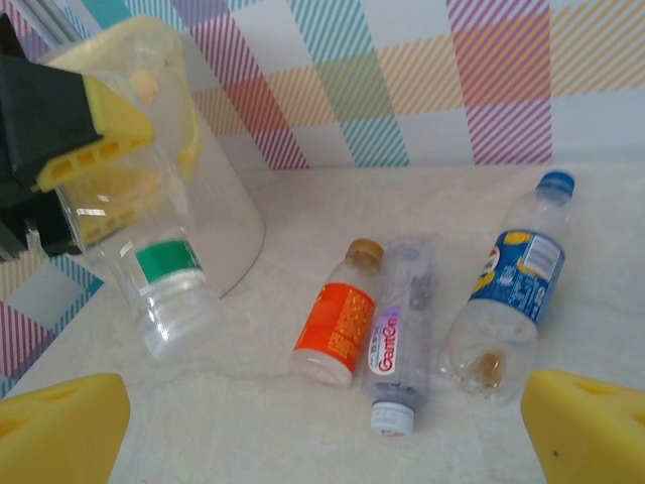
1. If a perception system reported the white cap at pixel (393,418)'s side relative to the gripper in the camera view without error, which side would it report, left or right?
right
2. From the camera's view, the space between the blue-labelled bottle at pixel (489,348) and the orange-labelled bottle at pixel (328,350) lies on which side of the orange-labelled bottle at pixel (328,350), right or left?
right
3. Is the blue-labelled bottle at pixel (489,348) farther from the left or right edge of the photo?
left
